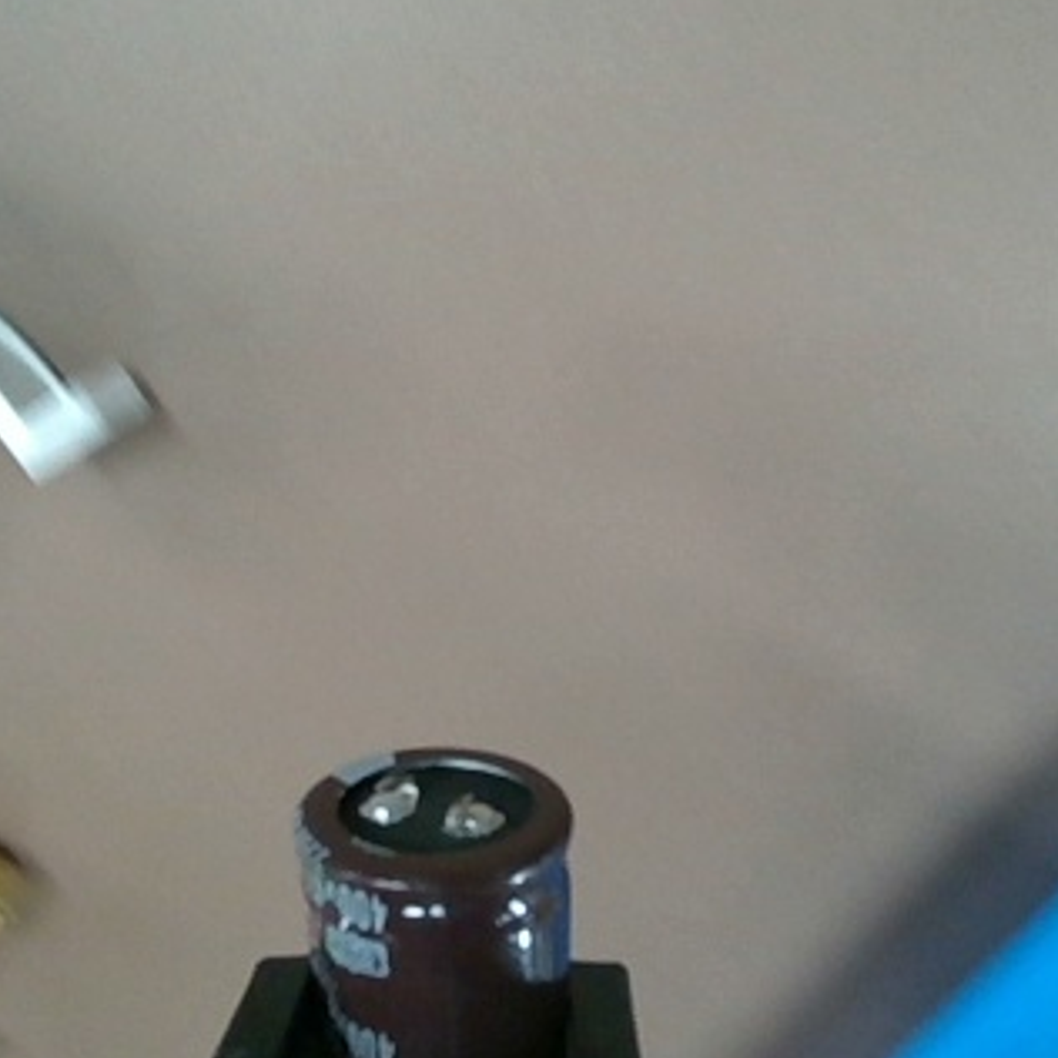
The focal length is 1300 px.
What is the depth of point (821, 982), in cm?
35.3
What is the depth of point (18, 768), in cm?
35.8
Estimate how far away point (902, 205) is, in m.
0.289
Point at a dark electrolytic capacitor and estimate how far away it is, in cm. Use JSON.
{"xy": [430, 845], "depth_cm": 14.1}
